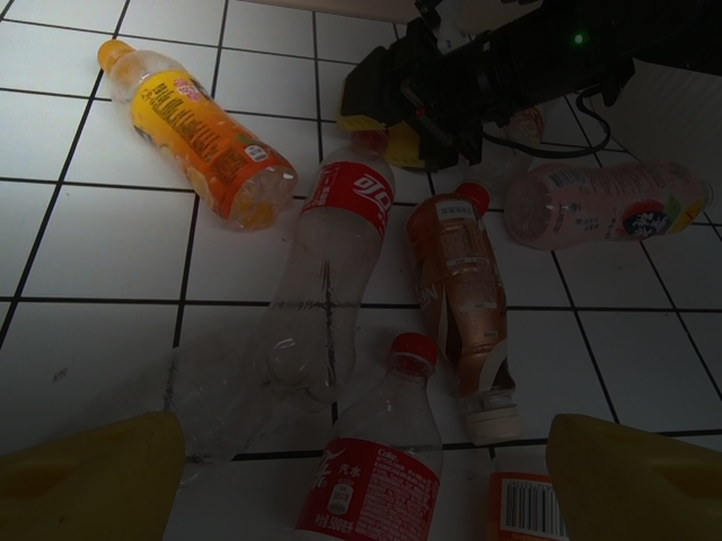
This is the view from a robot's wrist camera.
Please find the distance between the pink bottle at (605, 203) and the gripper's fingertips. ~33.8 centimeters.
